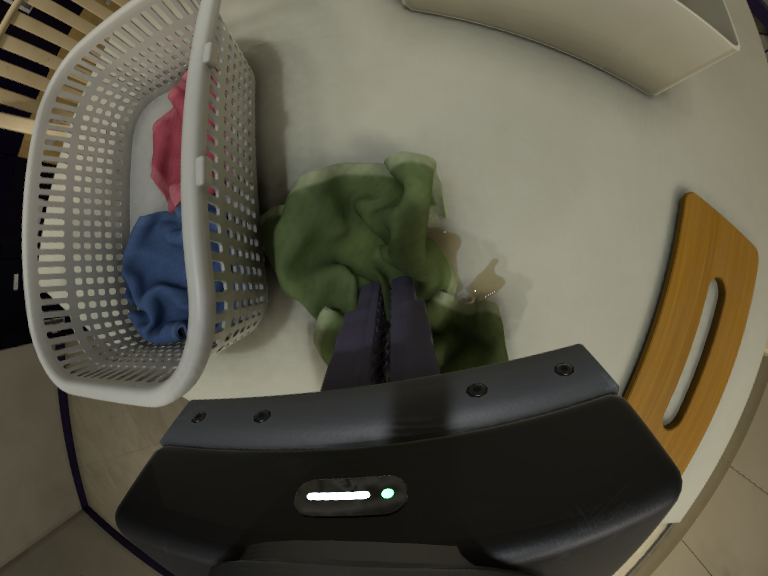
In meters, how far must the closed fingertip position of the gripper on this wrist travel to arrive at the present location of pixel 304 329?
0.059

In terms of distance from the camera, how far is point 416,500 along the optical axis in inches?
1.68

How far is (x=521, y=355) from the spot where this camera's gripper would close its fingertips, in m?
0.089

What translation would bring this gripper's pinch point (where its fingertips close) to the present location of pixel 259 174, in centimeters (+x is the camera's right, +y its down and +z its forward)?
(-8.6, -8.1, 1.0)

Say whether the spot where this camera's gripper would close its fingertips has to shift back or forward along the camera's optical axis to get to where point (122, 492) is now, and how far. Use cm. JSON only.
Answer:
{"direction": "forward", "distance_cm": 100.4}

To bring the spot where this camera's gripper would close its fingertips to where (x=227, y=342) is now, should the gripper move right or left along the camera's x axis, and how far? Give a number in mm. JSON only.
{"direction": "left", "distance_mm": 83}

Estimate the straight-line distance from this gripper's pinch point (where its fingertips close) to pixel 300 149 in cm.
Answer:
11.2

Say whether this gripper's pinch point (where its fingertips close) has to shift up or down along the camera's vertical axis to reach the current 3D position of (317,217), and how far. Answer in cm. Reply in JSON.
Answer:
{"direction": "up", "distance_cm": 4.3}

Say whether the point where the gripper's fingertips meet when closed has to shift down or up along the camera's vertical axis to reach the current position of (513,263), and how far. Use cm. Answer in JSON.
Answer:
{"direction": "up", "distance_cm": 2.1}

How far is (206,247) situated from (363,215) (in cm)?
9.1

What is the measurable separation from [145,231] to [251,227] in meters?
0.099

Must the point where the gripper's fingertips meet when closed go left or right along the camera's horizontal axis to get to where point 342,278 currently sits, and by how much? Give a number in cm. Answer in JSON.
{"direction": "left", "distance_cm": 2.7}

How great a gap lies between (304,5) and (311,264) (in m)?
0.212

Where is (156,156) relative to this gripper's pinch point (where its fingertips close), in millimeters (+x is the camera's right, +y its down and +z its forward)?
(-172, -104, 0)

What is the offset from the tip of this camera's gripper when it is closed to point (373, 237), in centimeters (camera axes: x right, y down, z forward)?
(-1.0, -3.6, 0.4)

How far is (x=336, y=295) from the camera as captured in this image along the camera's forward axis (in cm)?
18.0

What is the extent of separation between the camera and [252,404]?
7.6 cm

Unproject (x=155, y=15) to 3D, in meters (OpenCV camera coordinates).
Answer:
(-0.143, -0.170, 0.114)

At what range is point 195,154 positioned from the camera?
97 mm

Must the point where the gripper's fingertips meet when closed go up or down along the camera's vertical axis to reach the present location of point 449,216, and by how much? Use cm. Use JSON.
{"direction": "up", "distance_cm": 4.8}
